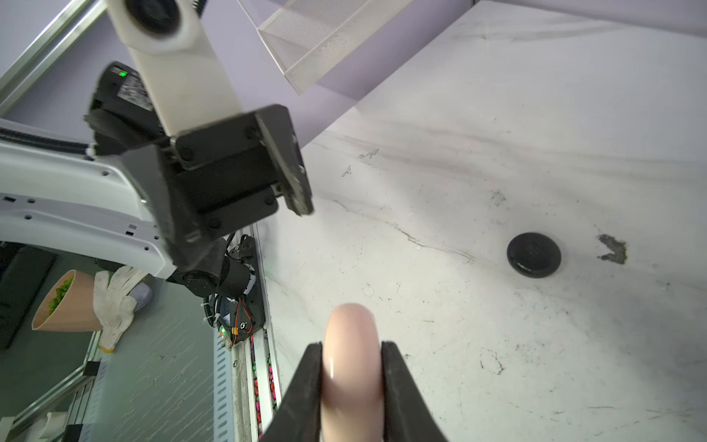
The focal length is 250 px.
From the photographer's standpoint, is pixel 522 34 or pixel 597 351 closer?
pixel 597 351

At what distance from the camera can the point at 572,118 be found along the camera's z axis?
34.5cm

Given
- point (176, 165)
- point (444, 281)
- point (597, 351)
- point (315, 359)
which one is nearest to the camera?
point (315, 359)

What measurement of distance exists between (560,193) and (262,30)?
0.555 metres

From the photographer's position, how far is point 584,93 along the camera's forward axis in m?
0.354

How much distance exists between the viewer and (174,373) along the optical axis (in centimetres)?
47.2

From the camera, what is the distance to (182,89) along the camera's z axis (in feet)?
0.479

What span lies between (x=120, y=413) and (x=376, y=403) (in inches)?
27.30

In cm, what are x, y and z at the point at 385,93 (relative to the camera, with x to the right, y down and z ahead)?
(8.6, -27.0, 58.3)

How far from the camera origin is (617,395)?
0.213 m

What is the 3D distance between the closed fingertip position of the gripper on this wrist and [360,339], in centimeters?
2.3

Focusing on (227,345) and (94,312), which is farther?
(94,312)

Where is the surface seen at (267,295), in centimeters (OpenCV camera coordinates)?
(-15.2, 13.7, 45.9)

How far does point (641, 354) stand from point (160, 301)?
825mm

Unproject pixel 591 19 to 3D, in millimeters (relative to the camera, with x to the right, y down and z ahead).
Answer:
(401, -302, 408)

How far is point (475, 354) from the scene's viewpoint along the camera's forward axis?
272 mm

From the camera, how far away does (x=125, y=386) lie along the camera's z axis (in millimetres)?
518

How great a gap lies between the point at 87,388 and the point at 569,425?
90.7 cm

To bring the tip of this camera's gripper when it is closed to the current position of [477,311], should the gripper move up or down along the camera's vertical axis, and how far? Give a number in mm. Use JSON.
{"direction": "down", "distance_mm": 53}

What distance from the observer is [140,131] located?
0.654 feet

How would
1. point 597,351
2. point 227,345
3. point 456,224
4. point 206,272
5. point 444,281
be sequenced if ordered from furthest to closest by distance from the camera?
point 227,345 → point 206,272 → point 456,224 → point 444,281 → point 597,351

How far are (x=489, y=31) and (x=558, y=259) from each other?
0.475 metres

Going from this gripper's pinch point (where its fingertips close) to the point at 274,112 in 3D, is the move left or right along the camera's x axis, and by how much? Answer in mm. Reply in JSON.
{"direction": "left", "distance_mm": 47}

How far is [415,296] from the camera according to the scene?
33.2cm

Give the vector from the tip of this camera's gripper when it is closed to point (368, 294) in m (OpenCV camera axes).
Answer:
(0.028, 0.056, 0.269)

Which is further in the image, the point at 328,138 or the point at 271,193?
the point at 328,138

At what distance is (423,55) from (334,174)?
34.3 cm
